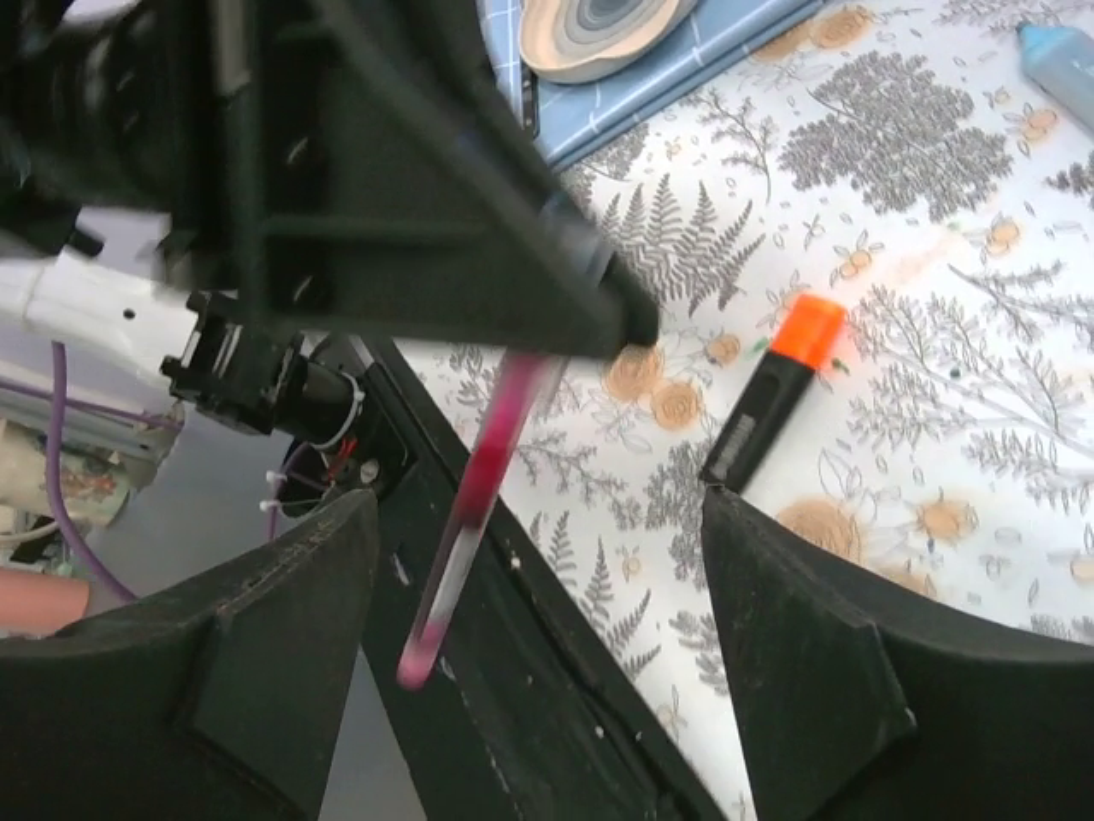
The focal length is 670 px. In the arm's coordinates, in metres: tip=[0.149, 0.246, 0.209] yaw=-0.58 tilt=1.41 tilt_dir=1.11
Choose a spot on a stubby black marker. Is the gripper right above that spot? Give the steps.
Stubby black marker: at (804, 342)
Where the gripper would land: (816, 637)
Gap right in the picture ~ 0.024 m
Gap up in the picture ~ 0.131 m
Picture right, in the arm's axes = (cos(yaw), sin(yaw)) = (cos(-0.58), sin(-0.58)) = (0.836, -0.548)
Picture up, in the arm's axes = (-sin(yaw), cos(yaw)) = (0.548, 0.836)
Move = gap right * picture right + gap up * picture up = 0.024 * (0.836, -0.548) + 0.131 * (0.548, 0.836) = (0.092, 0.096) m
Target = tip + move = (0.149, 0.246) + (0.092, 0.096) = (0.241, 0.342) m
Length of the move = sqrt(0.092**2 + 0.096**2) = 0.133 m
Lined up (within 0.02 m)? 0.133 >= 0.02, so no
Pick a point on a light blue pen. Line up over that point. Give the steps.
Light blue pen: at (1057, 52)
Where the gripper would land: (816, 637)
Gap right in the picture ~ 0.156 m
Gap up in the picture ~ 0.233 m
Picture right, in the arm's axes = (cos(yaw), sin(yaw)) = (cos(-0.58), sin(-0.58)) = (0.836, -0.548)
Picture up, in the arm's axes = (-sin(yaw), cos(yaw)) = (0.548, 0.836)
Move = gap right * picture right + gap up * picture up = 0.156 * (0.836, -0.548) + 0.233 * (0.548, 0.836) = (0.258, 0.109) m
Target = tip + move = (0.149, 0.246) + (0.258, 0.109) = (0.407, 0.355) m
Length of the move = sqrt(0.258**2 + 0.109**2) = 0.280 m
Lined up to begin with (within 0.02 m)? 0.280 >= 0.02, so no
